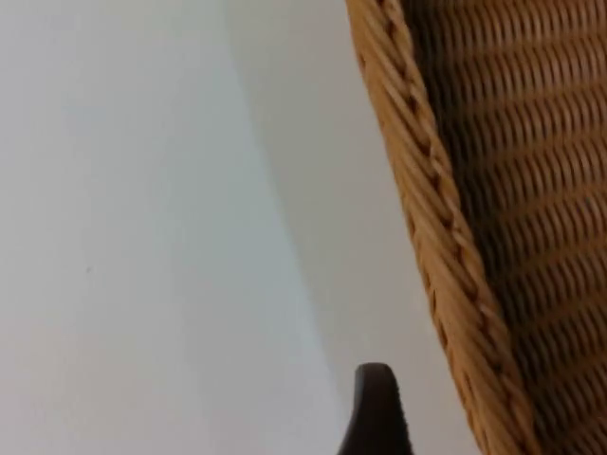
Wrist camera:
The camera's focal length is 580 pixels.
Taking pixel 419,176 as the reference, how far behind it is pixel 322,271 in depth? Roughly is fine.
Around 56 millimetres
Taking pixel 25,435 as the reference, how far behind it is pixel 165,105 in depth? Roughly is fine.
Around 37 millimetres
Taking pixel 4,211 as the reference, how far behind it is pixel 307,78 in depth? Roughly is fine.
Around 43 millimetres
